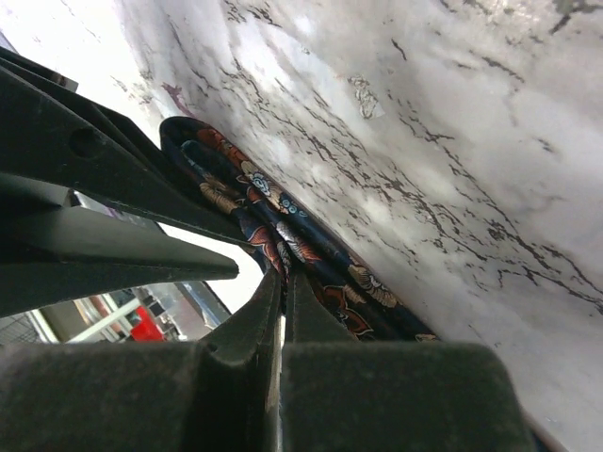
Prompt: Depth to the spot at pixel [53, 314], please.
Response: 206.6 cm

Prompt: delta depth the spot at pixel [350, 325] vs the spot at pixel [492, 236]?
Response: 4.7 cm

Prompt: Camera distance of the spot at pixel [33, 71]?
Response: 12.7 cm

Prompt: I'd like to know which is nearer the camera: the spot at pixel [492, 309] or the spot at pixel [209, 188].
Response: the spot at pixel [492, 309]

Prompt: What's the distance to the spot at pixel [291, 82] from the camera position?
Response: 10.5 cm

